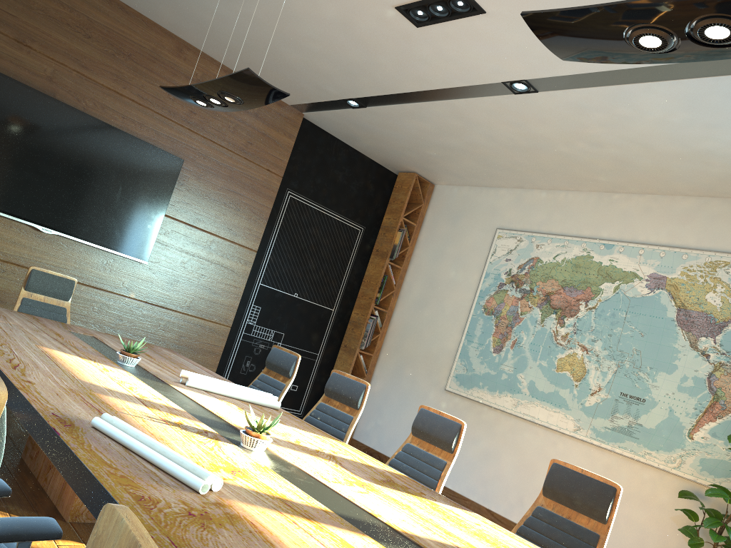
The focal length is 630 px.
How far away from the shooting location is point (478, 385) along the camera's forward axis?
7.25 m

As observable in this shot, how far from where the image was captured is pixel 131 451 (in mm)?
2110

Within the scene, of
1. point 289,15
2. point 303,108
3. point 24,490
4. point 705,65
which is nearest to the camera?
point 24,490

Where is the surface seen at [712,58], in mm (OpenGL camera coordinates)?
(1053, 745, -1921)

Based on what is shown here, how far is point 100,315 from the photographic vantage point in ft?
20.9

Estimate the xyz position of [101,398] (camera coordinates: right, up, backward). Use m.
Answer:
(-1.14, -0.41, -2.72)

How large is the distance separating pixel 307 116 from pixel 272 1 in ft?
8.42

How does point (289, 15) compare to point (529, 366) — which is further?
point (529, 366)

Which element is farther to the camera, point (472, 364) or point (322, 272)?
point (322, 272)

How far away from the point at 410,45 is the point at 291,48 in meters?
1.35

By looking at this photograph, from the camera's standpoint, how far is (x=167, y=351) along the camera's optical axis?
5.16 m

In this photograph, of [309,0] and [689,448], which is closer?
[309,0]

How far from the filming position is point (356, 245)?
8.54 m

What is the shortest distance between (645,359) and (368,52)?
3802 mm

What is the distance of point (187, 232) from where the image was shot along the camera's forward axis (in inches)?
269

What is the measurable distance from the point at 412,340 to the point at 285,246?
79.5 inches

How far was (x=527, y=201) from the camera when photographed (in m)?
7.51

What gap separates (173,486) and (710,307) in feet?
17.6

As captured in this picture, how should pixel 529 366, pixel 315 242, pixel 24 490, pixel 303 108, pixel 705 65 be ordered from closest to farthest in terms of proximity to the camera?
pixel 24 490
pixel 705 65
pixel 529 366
pixel 303 108
pixel 315 242

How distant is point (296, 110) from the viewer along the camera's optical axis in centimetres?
746

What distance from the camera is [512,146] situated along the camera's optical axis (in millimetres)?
6388

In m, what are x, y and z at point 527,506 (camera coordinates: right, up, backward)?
(1.66, -2.07, -6.45)

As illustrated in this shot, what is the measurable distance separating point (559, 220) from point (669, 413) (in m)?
2.45
